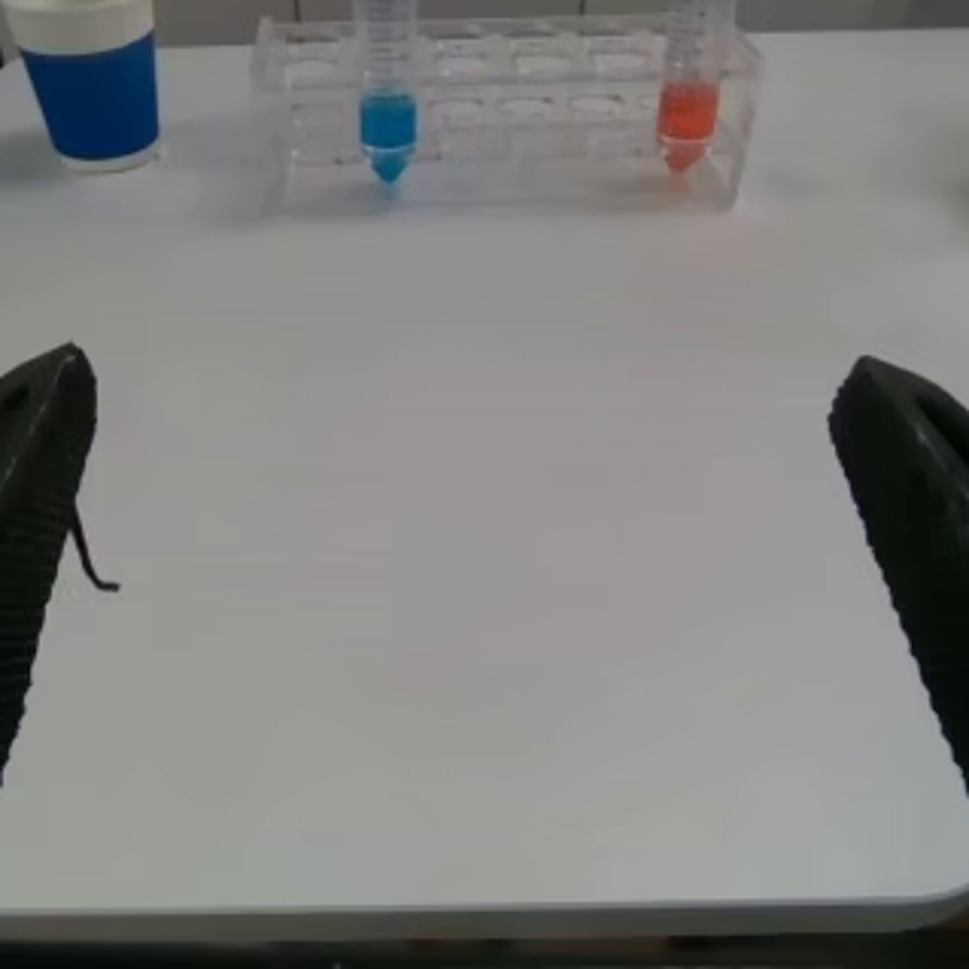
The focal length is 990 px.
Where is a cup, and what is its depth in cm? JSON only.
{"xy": [95, 68], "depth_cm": 49.7}
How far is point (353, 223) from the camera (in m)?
0.488
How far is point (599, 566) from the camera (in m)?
0.318
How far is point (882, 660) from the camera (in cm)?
28.8
